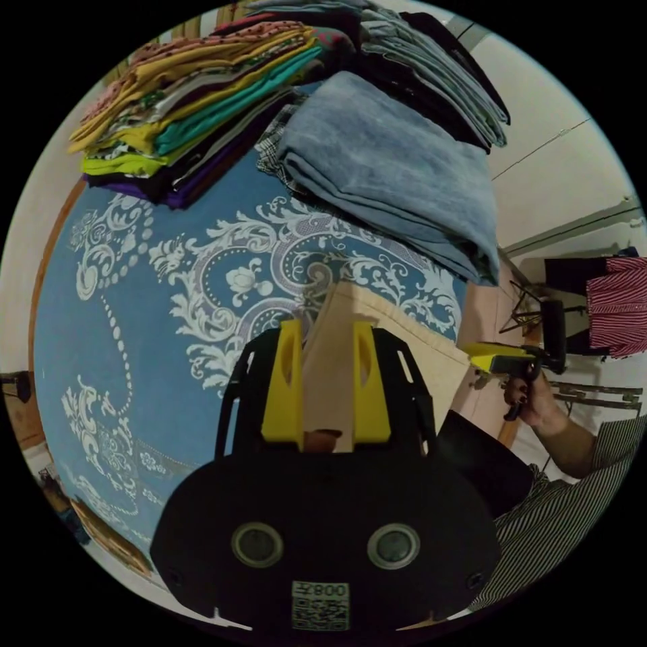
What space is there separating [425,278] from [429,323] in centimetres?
9.7

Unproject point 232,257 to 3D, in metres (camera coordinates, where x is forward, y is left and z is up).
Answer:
(0.306, 0.173, 0.130)

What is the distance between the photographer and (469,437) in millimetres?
360

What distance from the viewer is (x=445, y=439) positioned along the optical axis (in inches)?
14.74

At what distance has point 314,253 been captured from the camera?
1.102 feet

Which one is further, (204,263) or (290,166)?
(204,263)

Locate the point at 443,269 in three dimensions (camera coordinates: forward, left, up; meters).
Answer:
(0.387, -0.275, 0.141)

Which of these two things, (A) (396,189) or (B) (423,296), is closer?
(A) (396,189)

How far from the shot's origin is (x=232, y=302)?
0.31 m

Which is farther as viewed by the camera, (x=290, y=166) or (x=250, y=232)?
(x=250, y=232)

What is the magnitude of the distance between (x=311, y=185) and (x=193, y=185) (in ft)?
0.79

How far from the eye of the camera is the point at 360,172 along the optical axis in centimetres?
25.3

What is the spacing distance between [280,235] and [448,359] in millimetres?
420

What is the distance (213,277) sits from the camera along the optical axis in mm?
299

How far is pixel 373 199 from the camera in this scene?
0.860 feet

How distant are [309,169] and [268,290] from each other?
20.9 centimetres

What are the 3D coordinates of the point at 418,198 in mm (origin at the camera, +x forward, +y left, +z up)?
(248, -153, 217)

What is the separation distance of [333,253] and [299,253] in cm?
6.5

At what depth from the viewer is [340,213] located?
0.35 metres

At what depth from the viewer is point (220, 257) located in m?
0.30

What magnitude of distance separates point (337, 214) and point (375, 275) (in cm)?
14.9
